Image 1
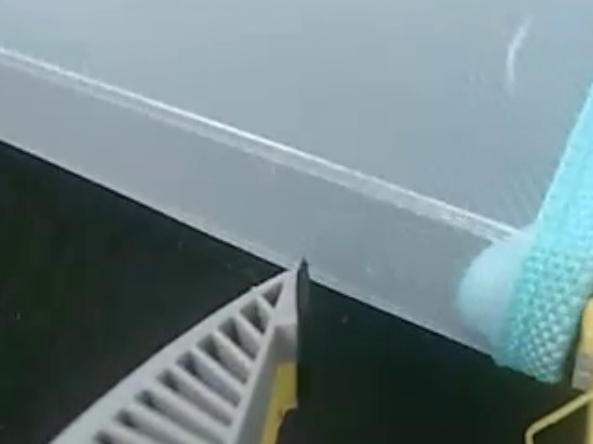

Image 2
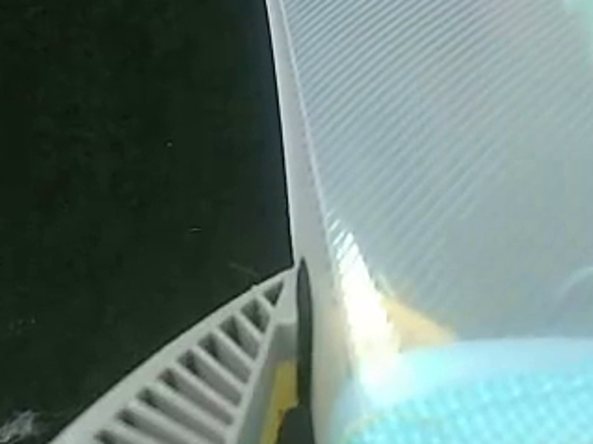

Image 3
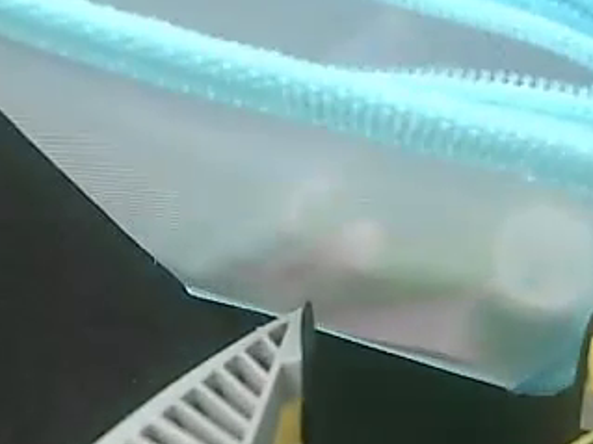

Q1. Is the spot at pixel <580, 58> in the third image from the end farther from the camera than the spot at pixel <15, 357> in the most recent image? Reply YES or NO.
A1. NO

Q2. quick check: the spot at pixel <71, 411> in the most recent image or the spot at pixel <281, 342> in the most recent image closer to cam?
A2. the spot at pixel <281, 342> in the most recent image

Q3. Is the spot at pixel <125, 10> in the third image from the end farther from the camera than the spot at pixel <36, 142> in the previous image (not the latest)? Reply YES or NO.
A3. NO

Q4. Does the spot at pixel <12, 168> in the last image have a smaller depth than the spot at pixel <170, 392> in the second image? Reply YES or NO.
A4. NO

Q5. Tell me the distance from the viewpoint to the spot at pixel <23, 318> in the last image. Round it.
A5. 12 in

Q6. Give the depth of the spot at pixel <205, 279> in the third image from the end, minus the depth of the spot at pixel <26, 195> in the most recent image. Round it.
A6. -6 in

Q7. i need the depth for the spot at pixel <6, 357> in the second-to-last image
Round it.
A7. 9 in

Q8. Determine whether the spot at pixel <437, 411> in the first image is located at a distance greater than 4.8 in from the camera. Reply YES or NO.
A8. YES

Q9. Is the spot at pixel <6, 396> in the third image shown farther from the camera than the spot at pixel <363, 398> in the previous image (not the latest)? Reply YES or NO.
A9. YES

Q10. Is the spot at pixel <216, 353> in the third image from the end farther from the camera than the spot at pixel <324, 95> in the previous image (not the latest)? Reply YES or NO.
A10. NO

